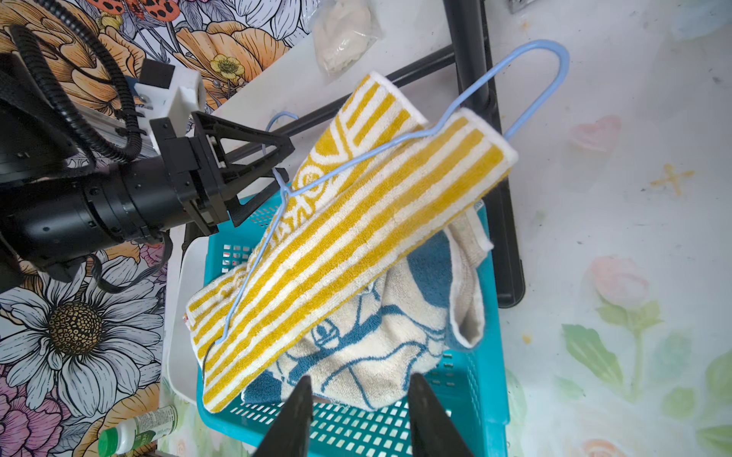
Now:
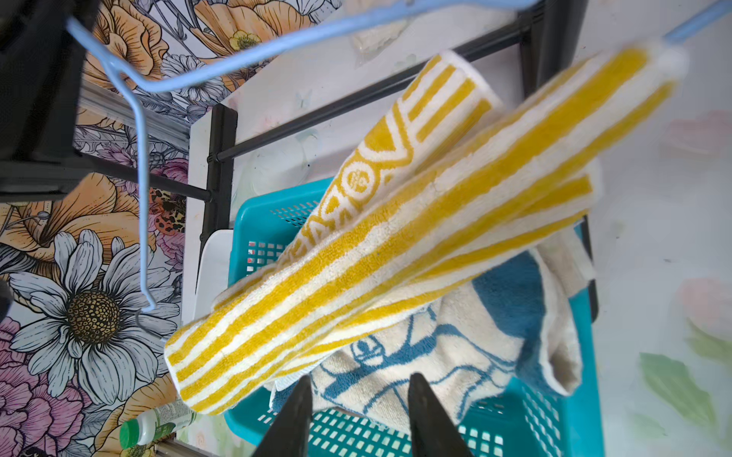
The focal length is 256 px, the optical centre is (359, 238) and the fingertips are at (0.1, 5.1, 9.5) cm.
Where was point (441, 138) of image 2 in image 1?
[371, 142]
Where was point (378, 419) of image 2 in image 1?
[333, 396]
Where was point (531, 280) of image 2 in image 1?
[446, 256]
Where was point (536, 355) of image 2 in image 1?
[448, 317]
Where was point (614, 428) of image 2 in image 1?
[541, 393]
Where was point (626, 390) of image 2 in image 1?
[553, 358]
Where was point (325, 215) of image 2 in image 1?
[285, 214]
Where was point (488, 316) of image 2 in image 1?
[418, 291]
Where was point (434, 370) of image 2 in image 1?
[380, 346]
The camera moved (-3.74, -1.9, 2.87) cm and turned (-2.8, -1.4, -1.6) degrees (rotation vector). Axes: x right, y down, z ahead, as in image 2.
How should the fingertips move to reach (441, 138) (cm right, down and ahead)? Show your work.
Same point in image 1: (371, 142)
Lens distortion: small
Corrected for the turn = (371, 142) rotated by (2.8, 1.4, 1.6) degrees = (380, 128)
Disparity in x = 380 - 441 = -61 px
Pixels from centre = 380 - 359 = 21 px
Depth = (focal length * move right - pixels from centre * move ahead) / disparity = (256 * (-3.74) - 21 * 2.87) / (-61) = (-957.44 - 60.27) / (-61) = -1017.71 / (-61) = 16.7 cm
Right of the camera: about 5.3 cm
Down from the camera: about -6.1 cm
From the fingertips = (right, down, depth) - fingertips = (5.3, -6.1, 16.7) - (0.1, 5.1, 9.5) = (5.2, -11.2, 7.2) cm
Between the fingers? no
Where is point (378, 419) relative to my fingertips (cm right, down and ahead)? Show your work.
Same point in image 1: (333, 396)
Lens distortion: small
Corrected for the turn = (333, 396) rotated by (2.8, 1.4, 1.6) degrees = (336, 378)
Disparity in x = 336 - 378 = -42 px
Pixels from centre = 336 - 359 = -23 px
Depth = (focal length * move right - pixels from centre * move ahead) / disparity = (256 * (-3.74) - (-23) * 2.87) / (-42) = (-957.44 - (-66.01)) / (-42) = -891.43 / (-42) = 21.2 cm
Right of the camera: about 1.5 cm
Down from the camera: about 14.0 cm
From the fingertips = (right, down, depth) - fingertips = (1.5, 14.0, 21.2) - (0.1, 5.1, 9.5) = (1.4, 8.9, 11.7) cm
Between the fingers? no
